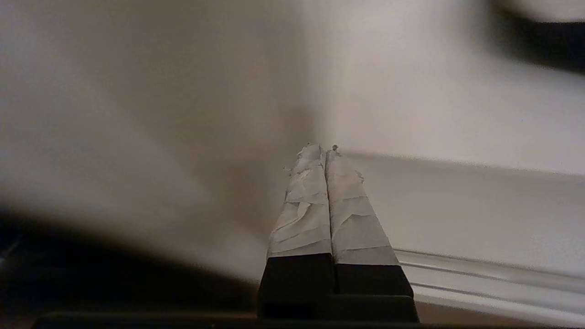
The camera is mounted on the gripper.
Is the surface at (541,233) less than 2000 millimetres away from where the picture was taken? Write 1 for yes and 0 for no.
1
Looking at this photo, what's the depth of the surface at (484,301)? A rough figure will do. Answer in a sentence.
The depth is 654 millimetres.
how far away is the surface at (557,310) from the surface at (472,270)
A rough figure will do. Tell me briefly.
Looks like 172 millimetres.
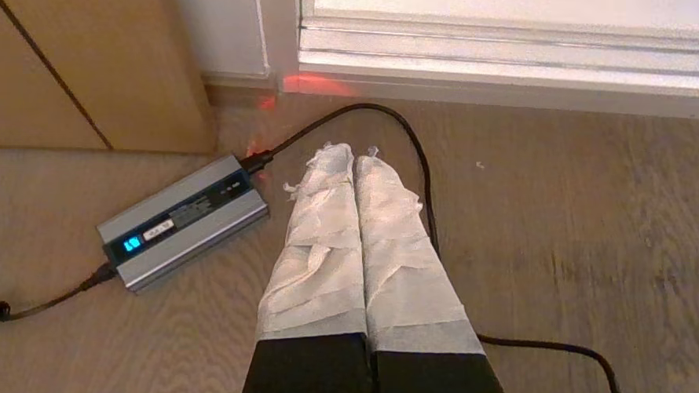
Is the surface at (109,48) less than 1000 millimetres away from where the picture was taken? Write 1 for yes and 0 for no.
1
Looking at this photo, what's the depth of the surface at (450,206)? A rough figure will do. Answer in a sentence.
The depth is 784 millimetres.
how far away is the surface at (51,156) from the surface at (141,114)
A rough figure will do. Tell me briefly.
Looks like 227 millimetres.
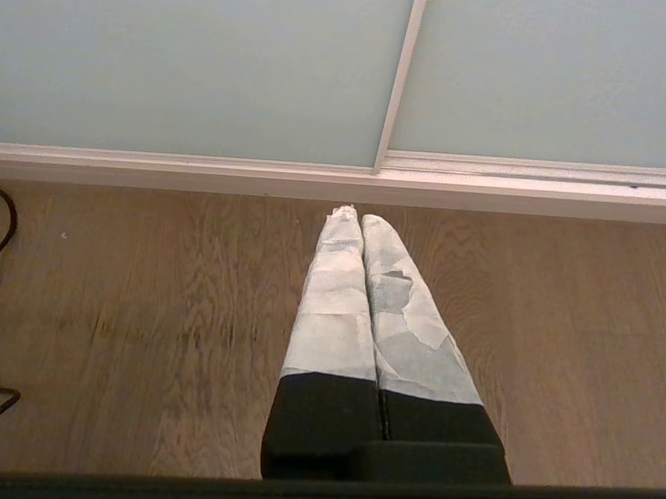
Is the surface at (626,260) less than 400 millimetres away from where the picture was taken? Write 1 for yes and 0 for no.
0
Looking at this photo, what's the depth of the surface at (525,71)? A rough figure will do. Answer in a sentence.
The depth is 576 millimetres.
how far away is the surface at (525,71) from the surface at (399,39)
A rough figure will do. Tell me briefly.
Looks like 171 millimetres.
